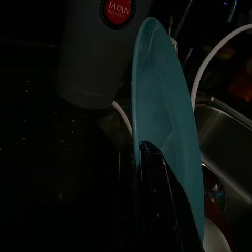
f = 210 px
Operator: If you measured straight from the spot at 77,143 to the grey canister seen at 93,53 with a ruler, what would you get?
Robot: about 5 inches
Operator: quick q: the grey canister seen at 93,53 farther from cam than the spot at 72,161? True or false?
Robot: true
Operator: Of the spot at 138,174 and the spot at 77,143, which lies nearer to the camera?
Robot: the spot at 138,174
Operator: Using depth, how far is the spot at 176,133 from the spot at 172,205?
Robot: about 6 inches
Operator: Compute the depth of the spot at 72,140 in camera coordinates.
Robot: about 11 inches
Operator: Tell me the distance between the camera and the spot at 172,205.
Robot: about 3 inches
